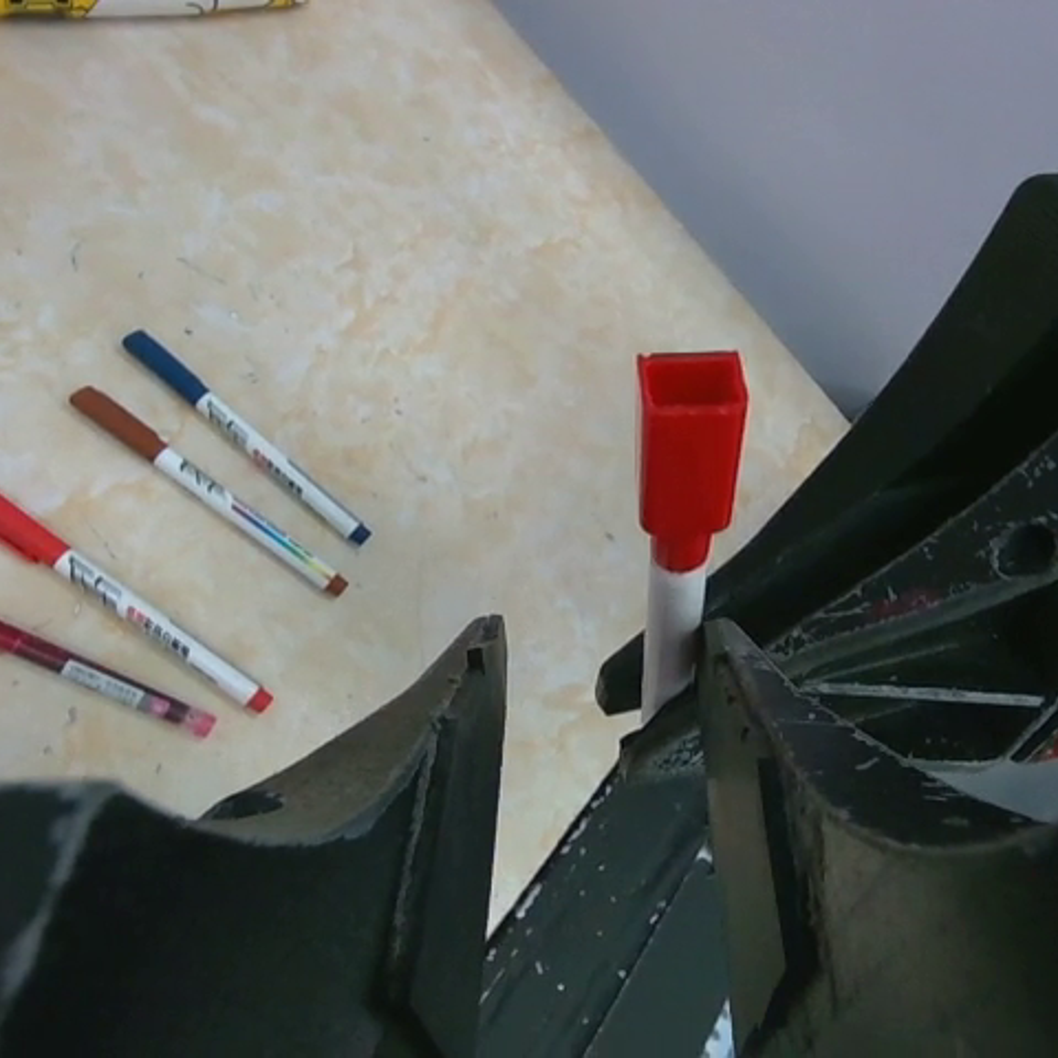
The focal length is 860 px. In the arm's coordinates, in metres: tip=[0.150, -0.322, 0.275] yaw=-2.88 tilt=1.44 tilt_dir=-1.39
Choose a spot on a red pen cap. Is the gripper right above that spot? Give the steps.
Red pen cap: at (691, 391)
Going straight down, the gripper lands at: (607, 641)
Offset right in the image ≈ -0.019 m (as if seen from straight overhead; perspective puts the point's pixel right of the landing spot)
Offset up in the image ≈ 0.010 m
Image right, in the arm's axes = (cos(yaw), sin(yaw)) = (cos(-2.88), sin(-2.88)) = (-0.966, -0.259)
Image up, in the arm's axes = (-sin(yaw), cos(yaw)) = (0.259, -0.966)
Move = offset right × image right + offset up × image up = -0.019 × (-0.966, -0.259) + 0.010 × (0.259, -0.966) = (0.021, -0.005) m
Goal = tip + move = (0.150, -0.322) + (0.021, -0.005) = (0.171, -0.327) m
Distance to move = √(0.021² + (-0.005)²) = 0.022 m
Lined up (within 0.02 m)? 0.022 ≥ 0.02, so no
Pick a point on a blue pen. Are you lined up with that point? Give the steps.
Blue pen: at (142, 347)
Going straight down, the gripper lands at: (607, 641)
Offset right in the image ≈ -0.105 m
Offset up in the image ≈ 0.214 m
Image right, in the arm's axes = (cos(yaw), sin(yaw)) = (cos(-2.88), sin(-2.88)) = (-0.966, -0.259)
Image up, in the arm's axes = (-sin(yaw), cos(yaw)) = (0.259, -0.966)
Move = offset right × image right + offset up × image up = -0.105 × (-0.966, -0.259) + 0.214 × (0.259, -0.966) = (0.157, -0.180) m
Goal = tip + move = (0.150, -0.322) + (0.157, -0.180) = (0.307, -0.502) m
Distance to move = √(0.157² + (-0.180)²) = 0.239 m
Lined up (within 0.02 m)? 0.239 ≥ 0.02, so no
